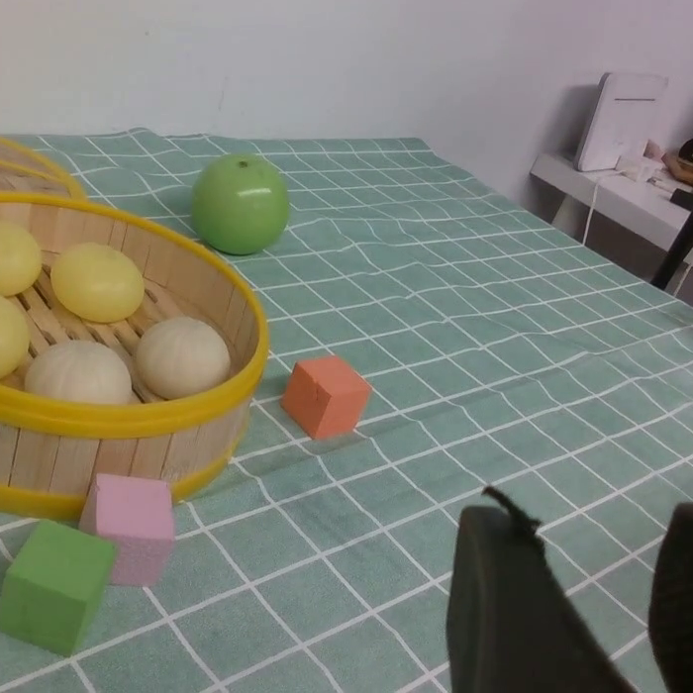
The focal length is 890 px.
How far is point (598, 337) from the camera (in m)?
0.80
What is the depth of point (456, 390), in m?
0.64
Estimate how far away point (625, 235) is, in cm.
140.7
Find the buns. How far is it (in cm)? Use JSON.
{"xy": [81, 370], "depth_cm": 42.7}
